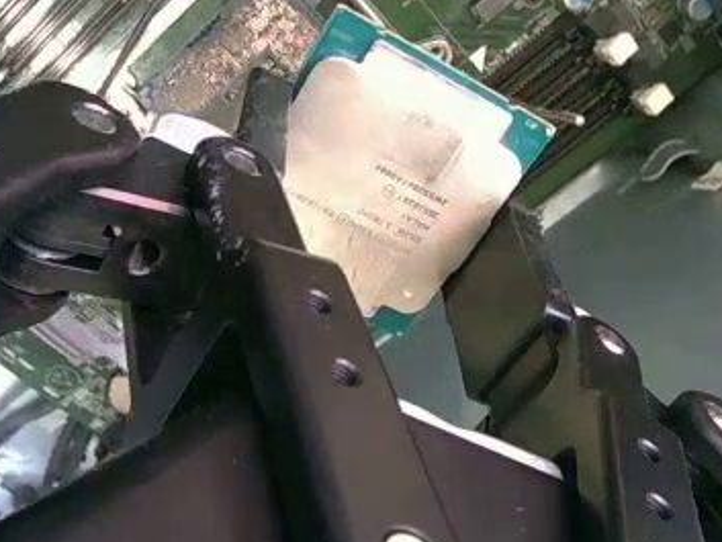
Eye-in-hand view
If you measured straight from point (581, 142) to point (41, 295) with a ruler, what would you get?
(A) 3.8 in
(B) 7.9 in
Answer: B
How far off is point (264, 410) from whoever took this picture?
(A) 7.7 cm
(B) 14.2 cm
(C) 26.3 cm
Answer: A
